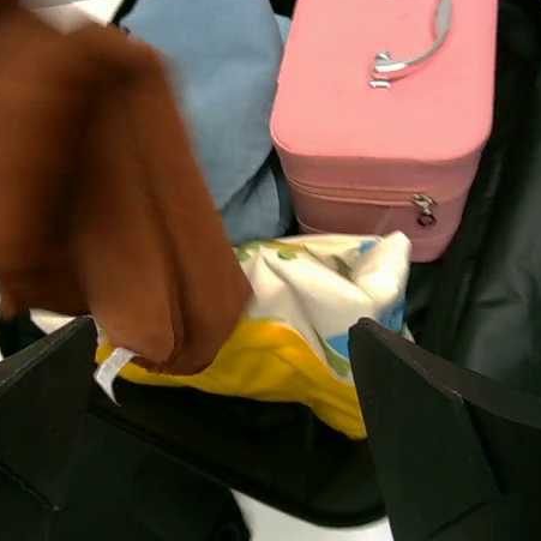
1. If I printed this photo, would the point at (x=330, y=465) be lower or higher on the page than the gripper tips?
Lower
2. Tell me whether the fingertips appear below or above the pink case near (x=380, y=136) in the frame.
Below
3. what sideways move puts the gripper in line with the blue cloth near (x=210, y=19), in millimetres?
left 10
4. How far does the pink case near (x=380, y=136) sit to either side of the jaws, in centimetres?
right 8.8
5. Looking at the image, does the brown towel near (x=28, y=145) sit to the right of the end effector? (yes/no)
No
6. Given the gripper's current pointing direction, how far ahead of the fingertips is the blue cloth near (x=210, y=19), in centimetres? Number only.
30.1
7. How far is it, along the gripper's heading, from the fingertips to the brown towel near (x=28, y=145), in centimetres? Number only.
4.7
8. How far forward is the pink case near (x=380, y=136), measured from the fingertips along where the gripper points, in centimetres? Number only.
14.2
